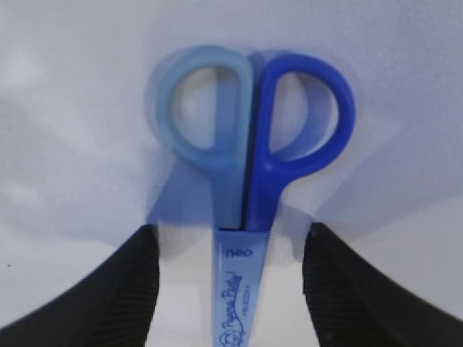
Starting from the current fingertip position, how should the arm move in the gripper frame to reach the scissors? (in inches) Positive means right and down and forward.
[0.2, -1.0, -0.3]
